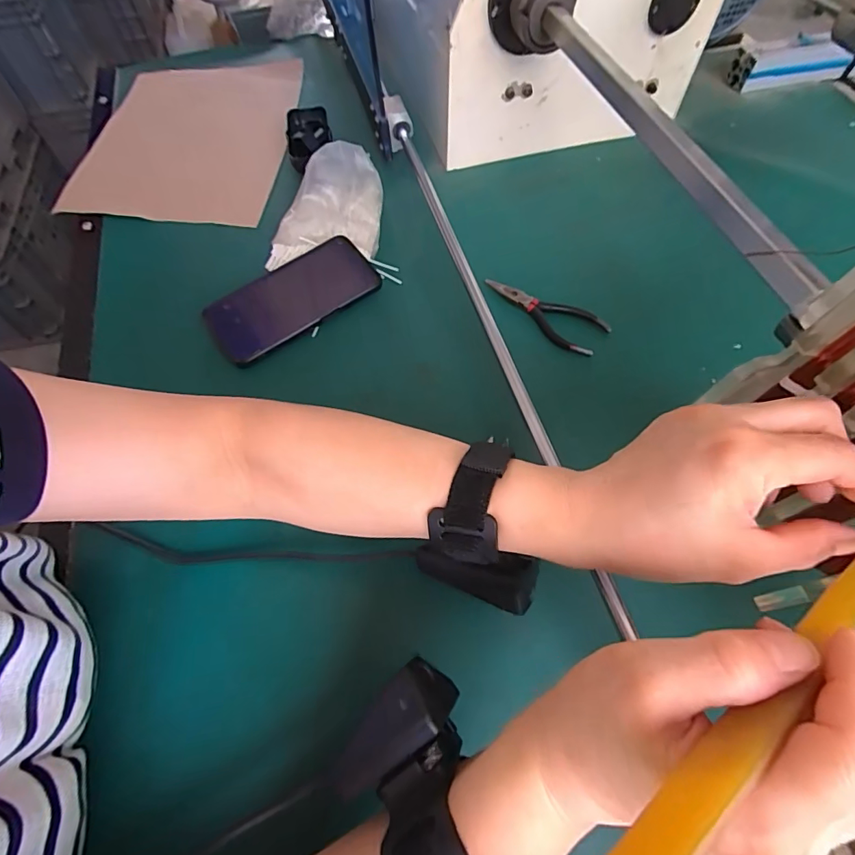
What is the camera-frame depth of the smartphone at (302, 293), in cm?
45.2
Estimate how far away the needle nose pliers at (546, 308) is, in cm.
44.6
